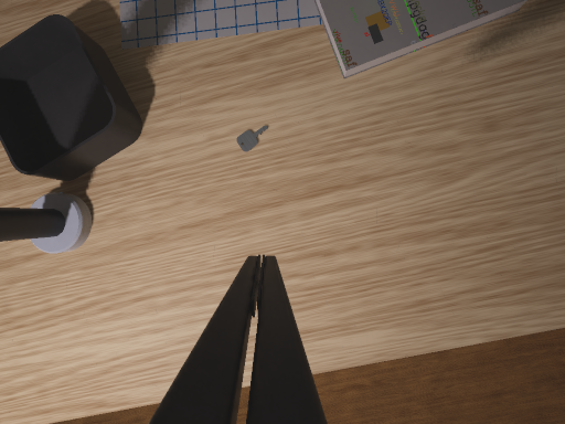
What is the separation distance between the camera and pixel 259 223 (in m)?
0.387

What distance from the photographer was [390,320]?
14.47 inches

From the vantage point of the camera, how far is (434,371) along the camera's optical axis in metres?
1.083

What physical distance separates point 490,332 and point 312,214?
280 mm

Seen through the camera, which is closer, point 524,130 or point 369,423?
point 524,130

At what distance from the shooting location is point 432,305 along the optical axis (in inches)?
14.30

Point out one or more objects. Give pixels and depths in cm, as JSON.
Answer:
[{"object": "bin", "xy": [62, 102], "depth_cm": 41.7}, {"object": "key", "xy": [249, 139], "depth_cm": 38.9}]

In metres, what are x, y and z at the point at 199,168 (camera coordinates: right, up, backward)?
(-0.123, 0.064, -0.398)

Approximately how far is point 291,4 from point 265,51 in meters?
0.077

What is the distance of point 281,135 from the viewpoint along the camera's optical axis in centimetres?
38.8

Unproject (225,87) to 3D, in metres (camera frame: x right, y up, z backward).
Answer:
(-0.084, 0.183, -0.398)

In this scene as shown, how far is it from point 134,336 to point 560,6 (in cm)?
74.8

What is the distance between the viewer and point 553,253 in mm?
352

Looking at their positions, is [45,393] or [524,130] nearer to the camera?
[524,130]

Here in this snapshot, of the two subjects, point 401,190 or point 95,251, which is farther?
point 95,251

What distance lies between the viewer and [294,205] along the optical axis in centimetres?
38.4

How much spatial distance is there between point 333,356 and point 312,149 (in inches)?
11.38

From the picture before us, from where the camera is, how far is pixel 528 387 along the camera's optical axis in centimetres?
105.1
